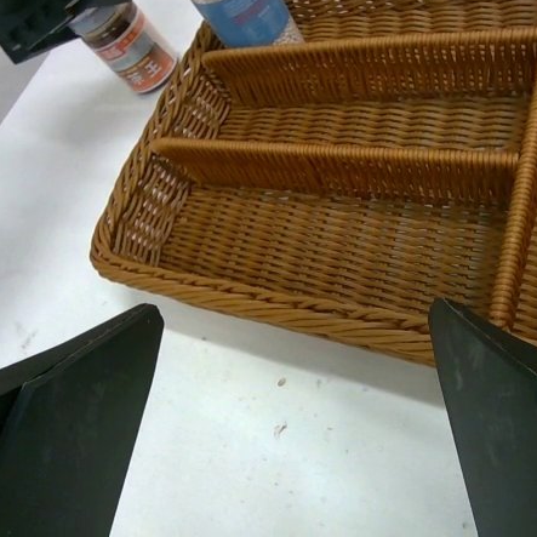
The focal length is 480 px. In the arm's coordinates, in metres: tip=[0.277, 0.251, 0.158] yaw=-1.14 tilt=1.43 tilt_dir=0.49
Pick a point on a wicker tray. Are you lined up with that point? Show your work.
Wicker tray: pixel (292, 243)
Going straight down, the gripper lands at: (406, 406)
Gap right in the image ≈ -0.063 m
Gap up in the image ≈ 0.112 m
Image right, in the arm's axes = (cos(yaw), sin(yaw)) = (cos(-1.14), sin(-1.14)) = (0.418, -0.909)
Image up, in the arm's axes = (-sin(yaw), cos(yaw)) = (0.909, 0.418)
Move = gap right · image right + gap up · image up = -0.063 · (0.418, -0.909) + 0.112 · (0.909, 0.418) = (0.075, 0.104) m
Target = tip + move = (0.277, 0.251) + (0.075, 0.104) = (0.352, 0.355) m
Distance to move = √(0.075² + 0.104²) = 0.128 m
Lined up (within 0.02 m)? 0.128 ≥ 0.02, so no
